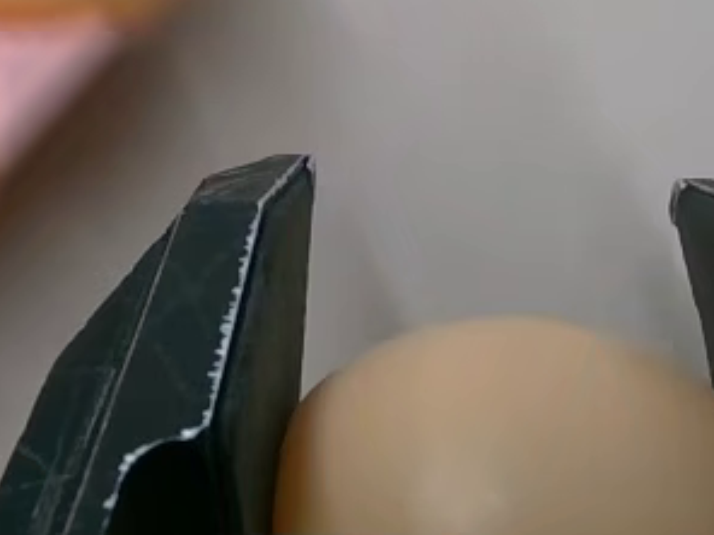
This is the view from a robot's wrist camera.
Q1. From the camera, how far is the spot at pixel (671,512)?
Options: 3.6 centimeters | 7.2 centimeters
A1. 7.2 centimeters

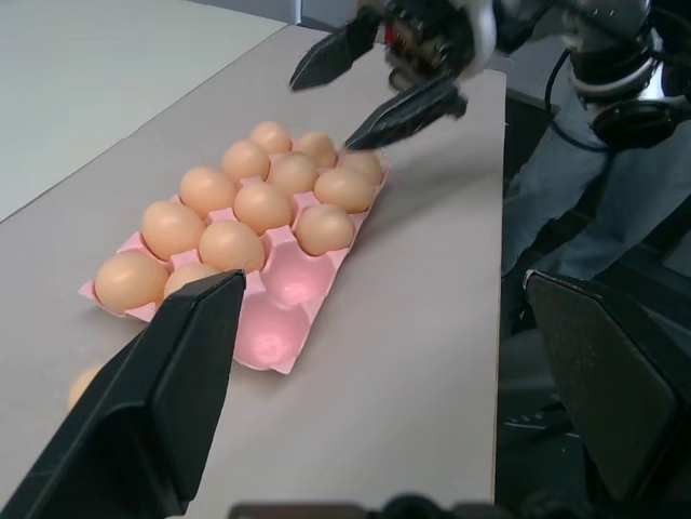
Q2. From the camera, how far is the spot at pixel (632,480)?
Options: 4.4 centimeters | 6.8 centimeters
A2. 6.8 centimeters

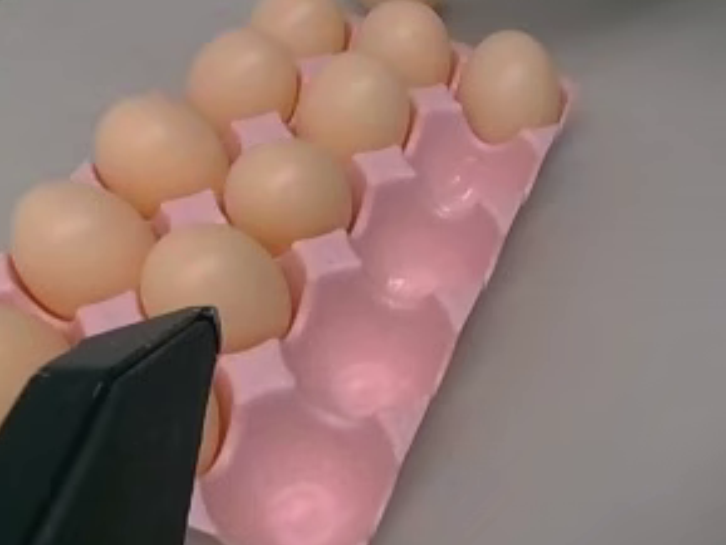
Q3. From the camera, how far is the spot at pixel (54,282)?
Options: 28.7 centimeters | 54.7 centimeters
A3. 28.7 centimeters

